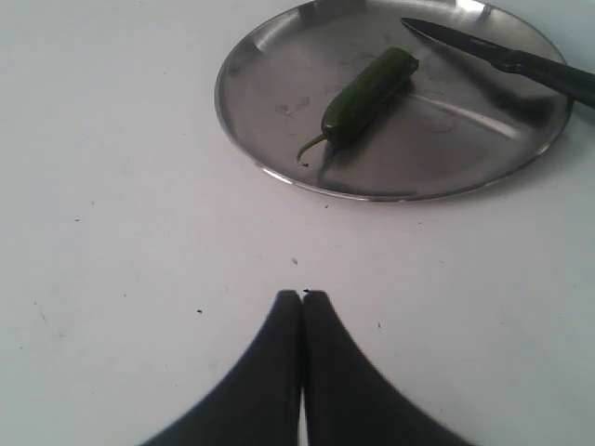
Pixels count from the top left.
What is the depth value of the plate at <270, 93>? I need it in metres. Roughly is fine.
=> Approximately 0.38 m
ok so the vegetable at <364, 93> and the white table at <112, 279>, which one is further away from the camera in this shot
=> The vegetable
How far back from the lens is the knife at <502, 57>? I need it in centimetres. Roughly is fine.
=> Approximately 35 cm
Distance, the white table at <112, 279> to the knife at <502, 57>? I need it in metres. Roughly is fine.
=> Approximately 0.31 m
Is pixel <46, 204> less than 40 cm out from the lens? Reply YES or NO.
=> YES
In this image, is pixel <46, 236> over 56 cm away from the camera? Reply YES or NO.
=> NO
